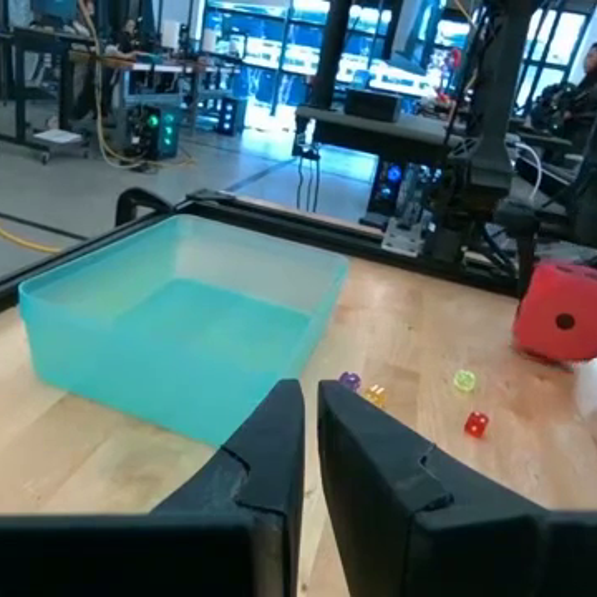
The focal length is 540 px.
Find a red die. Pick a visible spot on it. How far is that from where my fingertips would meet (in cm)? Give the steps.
Where the fingertips would meet: pixel (309, 398), depth ≈ 11.0 cm
Red die: pixel (571, 309), depth ≈ 50.3 cm
Ahead = object depth - fingertip depth = 50.3 - 11.0 = 39.3 cm
Right of the fingertips ≈ 28.3 cm
Down from the fingertips ≈ -1.5 cm
Straight-line distance = sqrt(ahead^2 + right^2 + down^2) = sqrt(39.3^2 + 28.3^2 + (-1.5)^2) = 48.5 cm
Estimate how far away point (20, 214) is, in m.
3.14
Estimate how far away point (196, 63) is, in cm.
468.0
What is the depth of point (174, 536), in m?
0.04
